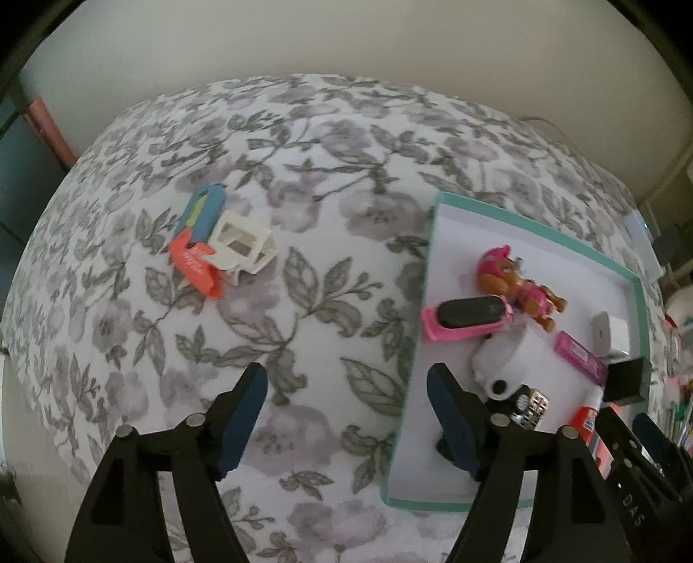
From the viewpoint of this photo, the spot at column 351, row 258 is 21 cm away.
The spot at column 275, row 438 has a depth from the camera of 16 cm.
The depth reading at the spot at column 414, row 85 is 32 cm.
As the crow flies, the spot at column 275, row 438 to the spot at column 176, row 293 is 15 cm.
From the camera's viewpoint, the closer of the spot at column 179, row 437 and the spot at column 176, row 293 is the spot at column 179, row 437.
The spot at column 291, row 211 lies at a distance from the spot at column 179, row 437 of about 20 cm.
